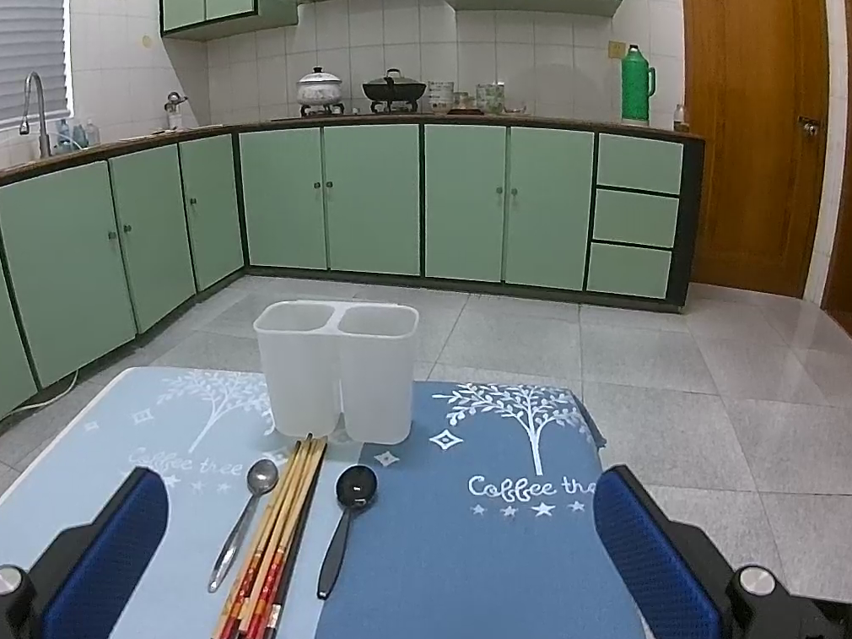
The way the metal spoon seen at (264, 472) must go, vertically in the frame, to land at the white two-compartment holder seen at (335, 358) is up.
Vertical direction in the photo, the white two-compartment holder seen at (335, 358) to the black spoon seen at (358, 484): down.
